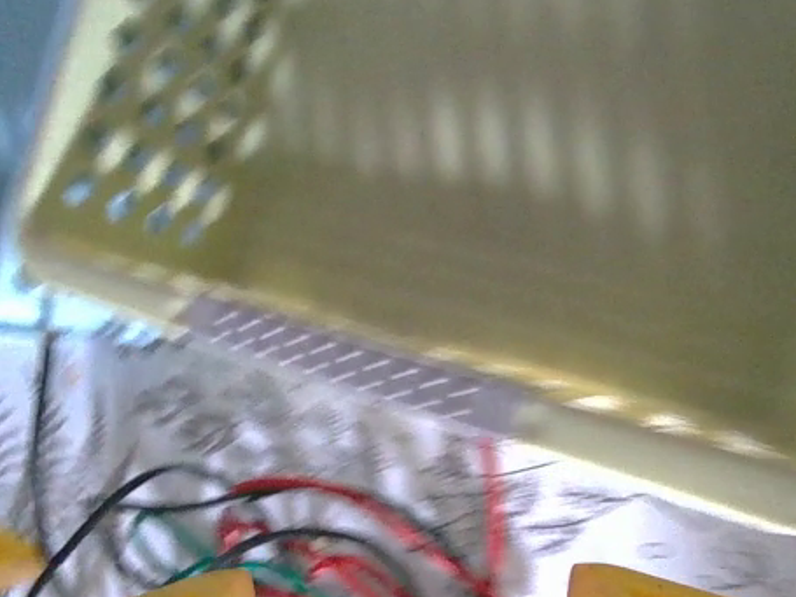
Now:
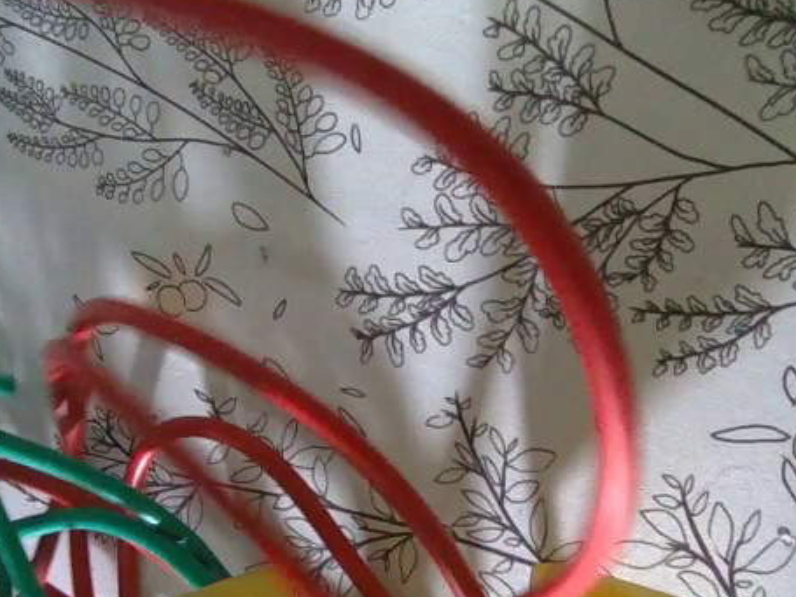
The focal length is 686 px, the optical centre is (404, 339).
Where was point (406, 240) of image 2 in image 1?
[422, 505]
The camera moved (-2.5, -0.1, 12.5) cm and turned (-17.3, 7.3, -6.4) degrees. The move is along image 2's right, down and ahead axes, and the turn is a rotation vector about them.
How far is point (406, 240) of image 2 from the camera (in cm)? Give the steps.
Match in image 1: (422, 505)
Lens distortion: small
Without the rotation = (422, 505) rotated by (17.3, -7.3, 6.4) degrees = (328, 291)
Shift in x = 328 − 406 = -78 px
Pixels from centre = 328 − 404 = -76 px
Depth = (focal length × move right − pixels from centre × move ahead) ÷ shift = (686 × (-2.5) − (-76) × 12.5) ÷ (-78) = (-1715 − (-950)) ÷ (-78) = -765 ÷ (-78) = 9.8 cm
